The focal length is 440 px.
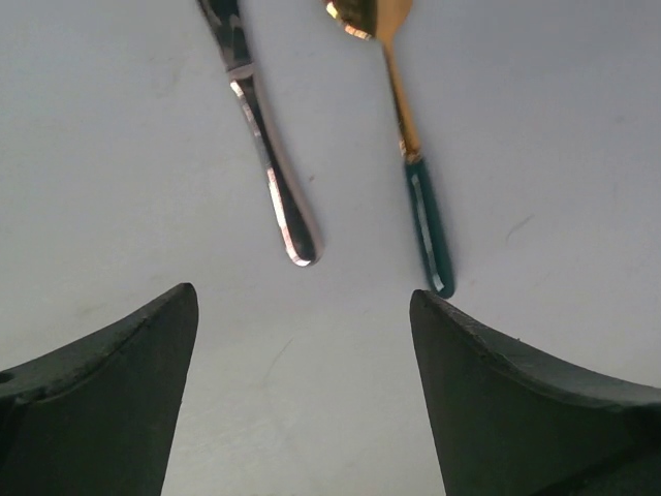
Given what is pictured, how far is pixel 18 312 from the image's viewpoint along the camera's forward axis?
0.207 m

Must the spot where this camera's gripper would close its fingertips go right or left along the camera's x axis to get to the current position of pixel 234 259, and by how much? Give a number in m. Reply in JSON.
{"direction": "left", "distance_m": 0.038}

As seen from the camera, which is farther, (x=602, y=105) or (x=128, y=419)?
(x=602, y=105)

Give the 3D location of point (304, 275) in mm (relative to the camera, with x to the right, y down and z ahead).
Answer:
(-14, 14, 234)

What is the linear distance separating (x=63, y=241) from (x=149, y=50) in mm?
95

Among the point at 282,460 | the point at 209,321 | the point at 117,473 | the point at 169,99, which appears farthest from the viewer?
the point at 282,460

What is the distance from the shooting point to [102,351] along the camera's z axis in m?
0.090

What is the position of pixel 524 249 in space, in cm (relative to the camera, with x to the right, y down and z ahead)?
(11.1, 0.1, 26.1)

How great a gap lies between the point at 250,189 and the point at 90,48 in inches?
3.41

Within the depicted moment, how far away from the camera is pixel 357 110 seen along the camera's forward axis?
0.206 metres

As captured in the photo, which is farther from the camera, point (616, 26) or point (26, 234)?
point (616, 26)

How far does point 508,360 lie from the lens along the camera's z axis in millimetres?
91

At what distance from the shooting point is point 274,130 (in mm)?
201

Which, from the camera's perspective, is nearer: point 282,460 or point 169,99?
point 169,99

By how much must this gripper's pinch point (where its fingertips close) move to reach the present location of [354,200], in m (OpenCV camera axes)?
(0.022, -0.042, 0.075)

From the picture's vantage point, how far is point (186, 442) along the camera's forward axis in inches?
10.33

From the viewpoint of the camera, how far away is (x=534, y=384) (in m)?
0.076

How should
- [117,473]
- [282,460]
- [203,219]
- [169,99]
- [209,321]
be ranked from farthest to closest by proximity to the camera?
[282,460], [209,321], [203,219], [169,99], [117,473]

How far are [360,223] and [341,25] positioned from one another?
93mm

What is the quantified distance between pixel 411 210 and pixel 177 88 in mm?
127

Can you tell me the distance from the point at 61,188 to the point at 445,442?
18.3cm

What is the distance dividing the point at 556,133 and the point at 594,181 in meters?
0.041

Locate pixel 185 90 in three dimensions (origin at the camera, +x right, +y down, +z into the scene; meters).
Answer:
(-0.062, -0.067, 0.185)

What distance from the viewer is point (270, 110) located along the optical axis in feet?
0.645

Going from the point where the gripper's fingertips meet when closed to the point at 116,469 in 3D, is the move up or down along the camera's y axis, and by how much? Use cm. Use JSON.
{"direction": "down", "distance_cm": 2.8}

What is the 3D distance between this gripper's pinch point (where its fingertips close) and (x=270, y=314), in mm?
95

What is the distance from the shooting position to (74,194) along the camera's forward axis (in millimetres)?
191
